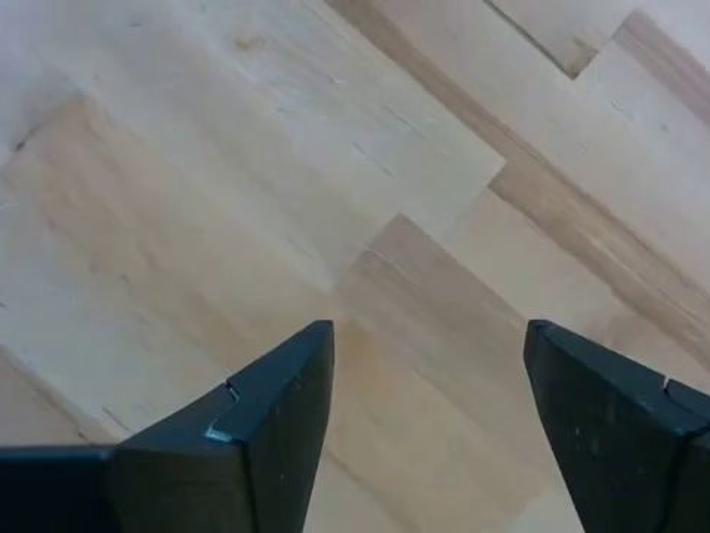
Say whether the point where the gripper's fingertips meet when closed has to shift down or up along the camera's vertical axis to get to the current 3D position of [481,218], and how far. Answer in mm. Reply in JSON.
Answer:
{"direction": "up", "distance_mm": 37}

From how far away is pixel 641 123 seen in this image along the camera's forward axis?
189 millimetres

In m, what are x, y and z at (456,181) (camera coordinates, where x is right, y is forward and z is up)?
(0.041, 0.189, 0.034)

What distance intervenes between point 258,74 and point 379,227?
7.6 centimetres

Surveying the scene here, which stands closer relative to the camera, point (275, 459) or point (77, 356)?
point (275, 459)

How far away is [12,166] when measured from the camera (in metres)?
0.191

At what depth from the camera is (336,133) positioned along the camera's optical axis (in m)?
0.190

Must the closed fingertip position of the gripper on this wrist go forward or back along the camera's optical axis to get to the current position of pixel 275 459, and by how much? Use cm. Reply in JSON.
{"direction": "back", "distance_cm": 4.0}

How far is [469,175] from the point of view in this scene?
189 mm

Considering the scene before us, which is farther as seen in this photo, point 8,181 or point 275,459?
point 8,181

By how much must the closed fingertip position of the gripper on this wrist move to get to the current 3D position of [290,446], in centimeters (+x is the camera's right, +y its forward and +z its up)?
(-3.0, -3.4, -0.9)

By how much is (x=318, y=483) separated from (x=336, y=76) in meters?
0.159

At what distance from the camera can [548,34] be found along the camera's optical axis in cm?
19.0

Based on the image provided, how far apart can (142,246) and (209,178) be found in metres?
0.036

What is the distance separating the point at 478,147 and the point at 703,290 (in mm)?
111

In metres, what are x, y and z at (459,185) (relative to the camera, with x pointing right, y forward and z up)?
(0.042, 0.189, 0.032)

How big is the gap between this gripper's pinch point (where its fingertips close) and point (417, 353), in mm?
82

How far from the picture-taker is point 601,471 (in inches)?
2.97

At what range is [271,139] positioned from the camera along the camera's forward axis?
19.1 centimetres

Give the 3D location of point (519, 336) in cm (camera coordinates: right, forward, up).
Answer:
(6.6, 18.8, -2.8)

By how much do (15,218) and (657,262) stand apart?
252mm

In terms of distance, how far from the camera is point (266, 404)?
0.223 ft

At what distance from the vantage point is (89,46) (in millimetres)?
192
